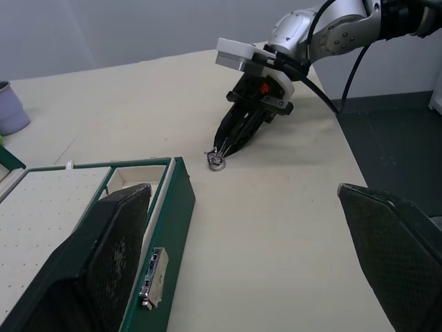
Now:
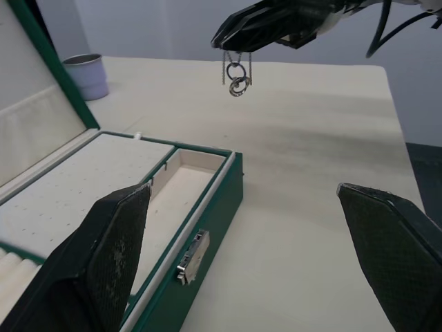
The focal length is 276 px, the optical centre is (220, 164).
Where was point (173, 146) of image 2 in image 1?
[109, 168]
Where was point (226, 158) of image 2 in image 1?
[166, 165]
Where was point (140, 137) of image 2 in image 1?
[73, 166]
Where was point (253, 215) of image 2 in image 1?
[208, 213]
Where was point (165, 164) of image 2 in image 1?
[105, 188]
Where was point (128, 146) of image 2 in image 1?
[61, 178]
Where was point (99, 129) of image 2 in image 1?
[24, 168]
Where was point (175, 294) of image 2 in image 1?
[146, 321]
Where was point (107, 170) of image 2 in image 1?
[43, 211]
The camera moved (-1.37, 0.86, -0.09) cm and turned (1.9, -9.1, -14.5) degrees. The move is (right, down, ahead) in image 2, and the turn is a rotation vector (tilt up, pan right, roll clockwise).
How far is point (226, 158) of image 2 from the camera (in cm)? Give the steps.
In image 1: (166, 165)
Lens distortion: small
Without the rotation = (166, 165) rotated by (-1.9, 9.1, 14.5) degrees = (210, 166)
Shift in x = 210 - 226 = -16 px
Pixels from centre = 210 - 220 = -10 px
Depth = (focal length * move right - pixels from centre * move ahead) / shift = (276 * (-1.37) - (-10) * (-0.09)) / (-16) = (-378.12 - 0.9) / (-16) = -379.02 / (-16) = 23.7 cm
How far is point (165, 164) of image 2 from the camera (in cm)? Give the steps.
In image 1: (105, 188)
Lens distortion: small
Without the rotation = (105, 188) rotated by (-1.9, 9.1, 14.5) degrees = (150, 173)
Shift in x = 150 - 165 = -15 px
Pixels from centre = 150 - 220 = -70 px
Depth = (focal length * move right - pixels from centre * move ahead) / shift = (276 * (-1.37) - (-70) * (-0.09)) / (-15) = (-378.12 - 6.3) / (-15) = -384.42 / (-15) = 25.6 cm
